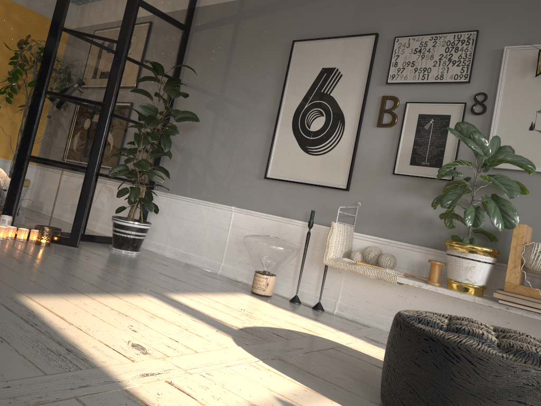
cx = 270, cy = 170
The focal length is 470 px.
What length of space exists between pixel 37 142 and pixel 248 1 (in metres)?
2.34

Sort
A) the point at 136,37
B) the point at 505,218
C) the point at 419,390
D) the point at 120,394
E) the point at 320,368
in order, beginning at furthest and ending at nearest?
the point at 136,37 > the point at 505,218 > the point at 320,368 > the point at 419,390 > the point at 120,394

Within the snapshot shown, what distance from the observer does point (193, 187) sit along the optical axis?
4.54 meters

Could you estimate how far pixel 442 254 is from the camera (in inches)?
117

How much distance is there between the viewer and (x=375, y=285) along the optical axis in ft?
10.6

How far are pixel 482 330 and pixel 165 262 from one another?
2940 millimetres

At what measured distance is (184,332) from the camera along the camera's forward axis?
2.12 m

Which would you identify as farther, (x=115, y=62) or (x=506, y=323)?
(x=115, y=62)

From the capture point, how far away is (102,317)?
209 cm

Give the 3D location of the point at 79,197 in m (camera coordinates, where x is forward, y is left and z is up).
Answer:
(3.86, 1.58, -0.22)

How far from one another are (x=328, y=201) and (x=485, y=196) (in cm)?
115

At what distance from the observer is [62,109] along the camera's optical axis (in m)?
3.91

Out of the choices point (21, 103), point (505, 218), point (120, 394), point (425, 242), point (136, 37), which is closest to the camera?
point (120, 394)

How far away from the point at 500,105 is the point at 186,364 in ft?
7.93

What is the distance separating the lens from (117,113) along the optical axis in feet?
14.7

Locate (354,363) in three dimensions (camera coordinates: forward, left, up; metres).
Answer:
(2.20, -0.40, -0.91)

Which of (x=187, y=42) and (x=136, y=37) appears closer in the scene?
(x=136, y=37)

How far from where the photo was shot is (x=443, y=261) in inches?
117

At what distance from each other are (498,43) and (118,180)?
3.47 meters

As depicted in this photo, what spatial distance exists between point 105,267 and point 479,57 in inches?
115

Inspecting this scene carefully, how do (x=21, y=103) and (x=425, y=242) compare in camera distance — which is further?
(x=21, y=103)

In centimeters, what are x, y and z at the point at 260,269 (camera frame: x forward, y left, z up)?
(342, 8, -72)

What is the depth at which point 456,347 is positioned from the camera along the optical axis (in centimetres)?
143
